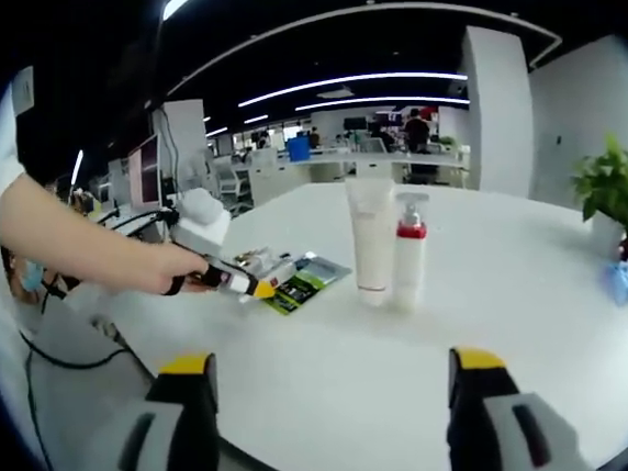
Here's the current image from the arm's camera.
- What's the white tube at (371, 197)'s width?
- 5.1 cm
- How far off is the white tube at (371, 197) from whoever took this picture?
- 26.6 cm
